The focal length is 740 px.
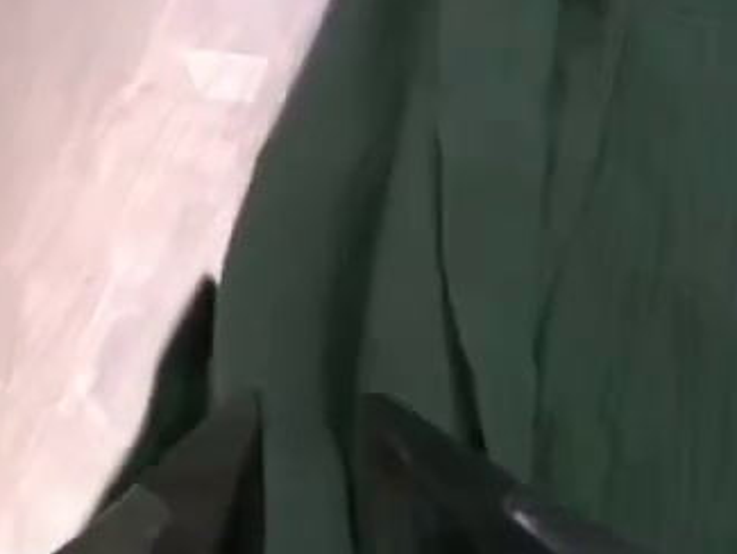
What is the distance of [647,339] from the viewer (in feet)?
0.853

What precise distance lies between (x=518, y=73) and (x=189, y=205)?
13.1 centimetres

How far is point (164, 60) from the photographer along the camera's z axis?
300 millimetres

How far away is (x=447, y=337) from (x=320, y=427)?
2.09 inches

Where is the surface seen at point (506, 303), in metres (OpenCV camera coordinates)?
(0.045, 0.009, 0.261)

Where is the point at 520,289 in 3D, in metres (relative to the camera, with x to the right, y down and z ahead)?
(0.050, 0.004, 0.263)

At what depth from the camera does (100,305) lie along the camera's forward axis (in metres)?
0.270

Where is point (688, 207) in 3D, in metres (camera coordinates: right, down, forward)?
(0.105, -0.023, 0.269)

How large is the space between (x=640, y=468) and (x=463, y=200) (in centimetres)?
10.3

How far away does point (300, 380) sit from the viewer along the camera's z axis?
0.259 metres

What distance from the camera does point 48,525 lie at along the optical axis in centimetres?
24.5

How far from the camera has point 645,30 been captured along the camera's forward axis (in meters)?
0.288

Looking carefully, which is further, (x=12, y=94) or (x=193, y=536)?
(x=12, y=94)

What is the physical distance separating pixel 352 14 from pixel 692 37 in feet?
0.399

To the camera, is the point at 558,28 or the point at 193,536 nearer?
the point at 193,536

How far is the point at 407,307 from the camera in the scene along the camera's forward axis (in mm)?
259

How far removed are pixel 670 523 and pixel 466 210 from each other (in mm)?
118

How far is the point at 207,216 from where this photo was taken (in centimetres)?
27.9

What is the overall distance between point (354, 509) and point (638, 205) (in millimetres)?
143

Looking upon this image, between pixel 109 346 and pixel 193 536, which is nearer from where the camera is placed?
pixel 193 536

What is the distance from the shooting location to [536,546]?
0.212 feet
